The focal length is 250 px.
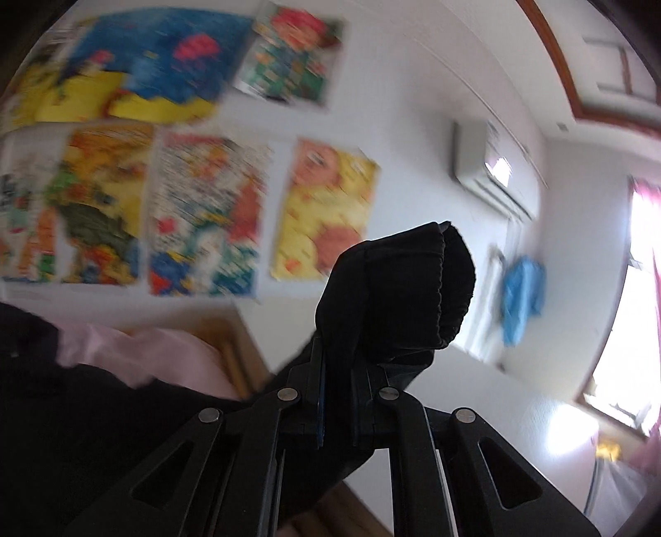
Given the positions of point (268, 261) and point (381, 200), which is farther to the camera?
point (381, 200)

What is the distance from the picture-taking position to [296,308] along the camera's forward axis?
594 mm

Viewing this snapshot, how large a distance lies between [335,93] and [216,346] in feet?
2.190

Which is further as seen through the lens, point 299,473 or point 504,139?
point 504,139

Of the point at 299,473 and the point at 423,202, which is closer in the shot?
the point at 299,473

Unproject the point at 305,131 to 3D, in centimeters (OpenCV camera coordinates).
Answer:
(-7.0, -34.7, 54.2)

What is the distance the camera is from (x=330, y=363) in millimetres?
102

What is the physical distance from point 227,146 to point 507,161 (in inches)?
40.01

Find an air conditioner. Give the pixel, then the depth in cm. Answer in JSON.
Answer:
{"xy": [487, 169], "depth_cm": 72.6}

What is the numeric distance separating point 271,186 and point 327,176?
0.486ft

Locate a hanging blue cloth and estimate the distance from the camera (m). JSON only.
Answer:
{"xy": [523, 297], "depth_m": 1.328}

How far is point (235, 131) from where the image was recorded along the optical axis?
1.514 ft

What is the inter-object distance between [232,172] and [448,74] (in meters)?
0.923

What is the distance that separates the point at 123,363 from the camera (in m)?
0.303

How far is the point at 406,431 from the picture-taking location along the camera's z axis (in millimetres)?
62

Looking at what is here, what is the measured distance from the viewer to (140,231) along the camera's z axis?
0.418 metres

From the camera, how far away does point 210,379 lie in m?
0.324

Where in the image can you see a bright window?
(627, 330)

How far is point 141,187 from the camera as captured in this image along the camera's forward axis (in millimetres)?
393

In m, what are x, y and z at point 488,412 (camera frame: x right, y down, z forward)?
(0.240, 0.214, 0.308)
